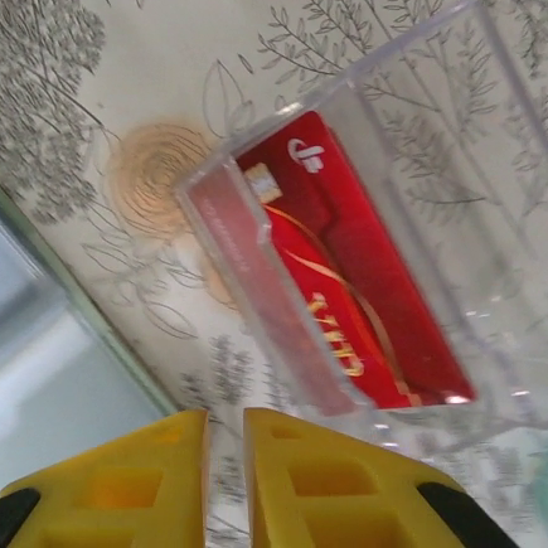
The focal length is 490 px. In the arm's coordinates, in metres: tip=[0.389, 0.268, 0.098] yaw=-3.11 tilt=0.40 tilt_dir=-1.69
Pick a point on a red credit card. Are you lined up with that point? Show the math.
Red credit card: at (334, 245)
Where the gripper would land: (209, 336)
Error right in the picture ≈ 0.033 m
Error up in the picture ≈ 0.033 m
Picture right, in the arm's axes = (cos(yaw), sin(yaw)) = (cos(-3.11), sin(-3.11)) = (-1.000, -0.032)
Picture up, in the arm's axes = (-sin(yaw), cos(yaw)) = (0.032, -1.000)
Move = error right × picture right + error up × picture up = 0.033 × (-1.000, -0.032) + 0.033 × (0.032, -1.000) = (-0.032, -0.034) m
New position = tip + move = (0.389, 0.268) + (-0.032, -0.034) = (0.357, 0.234) m
Length of the move = √((-0.032)² + (-0.034)²) = 0.047 m
Lined up (within 0.02 m)? 0.047 ≥ 0.02, so no
